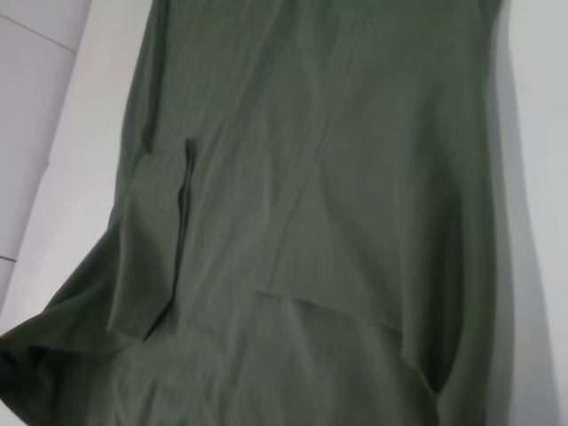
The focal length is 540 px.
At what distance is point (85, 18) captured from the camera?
103.2 cm

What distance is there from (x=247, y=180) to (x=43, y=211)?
1.780ft

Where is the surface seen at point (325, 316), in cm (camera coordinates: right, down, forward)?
(1.9, 5.3, 28.5)

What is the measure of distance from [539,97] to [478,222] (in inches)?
2.40

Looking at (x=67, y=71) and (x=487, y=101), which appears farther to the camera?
(x=67, y=71)

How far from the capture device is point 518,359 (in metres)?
0.211

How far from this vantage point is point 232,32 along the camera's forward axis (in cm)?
49.0

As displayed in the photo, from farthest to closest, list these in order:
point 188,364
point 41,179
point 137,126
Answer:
point 41,179, point 137,126, point 188,364

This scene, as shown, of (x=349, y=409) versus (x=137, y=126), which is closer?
(x=349, y=409)

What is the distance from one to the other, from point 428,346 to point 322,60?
210 mm

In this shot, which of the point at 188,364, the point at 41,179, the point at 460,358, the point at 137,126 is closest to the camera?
the point at 460,358

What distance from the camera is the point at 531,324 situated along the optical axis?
21.1 centimetres

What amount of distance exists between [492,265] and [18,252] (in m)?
0.832

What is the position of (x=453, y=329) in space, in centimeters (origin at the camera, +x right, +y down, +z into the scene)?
(7.0, 4.8, 23.0)

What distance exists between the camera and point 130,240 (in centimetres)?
47.9

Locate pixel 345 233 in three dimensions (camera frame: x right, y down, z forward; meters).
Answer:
(0.031, 0.010, 0.293)

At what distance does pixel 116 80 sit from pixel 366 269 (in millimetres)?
574

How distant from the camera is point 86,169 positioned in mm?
712

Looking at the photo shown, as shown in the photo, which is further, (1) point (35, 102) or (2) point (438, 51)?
(1) point (35, 102)

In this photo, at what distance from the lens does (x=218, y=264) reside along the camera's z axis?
0.380 metres

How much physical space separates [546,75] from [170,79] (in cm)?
41.2

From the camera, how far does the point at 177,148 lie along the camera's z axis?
1.612 feet

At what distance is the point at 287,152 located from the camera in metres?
0.359
